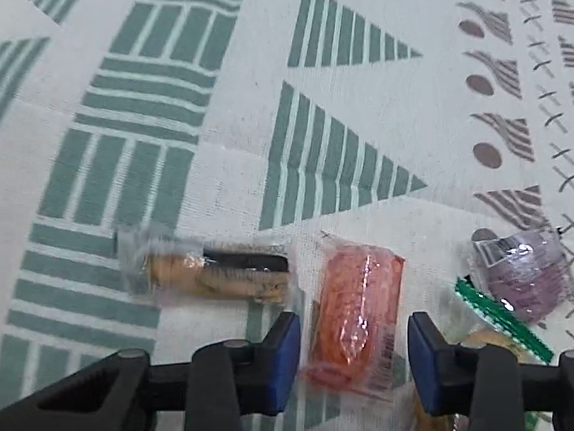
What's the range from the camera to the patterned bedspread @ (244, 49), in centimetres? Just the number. 20.6
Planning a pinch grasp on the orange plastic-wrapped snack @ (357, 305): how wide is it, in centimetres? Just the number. 2.8
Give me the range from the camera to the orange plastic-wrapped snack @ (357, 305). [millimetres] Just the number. 162
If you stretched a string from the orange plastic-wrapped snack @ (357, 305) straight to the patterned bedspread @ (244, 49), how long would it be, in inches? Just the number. 4.9
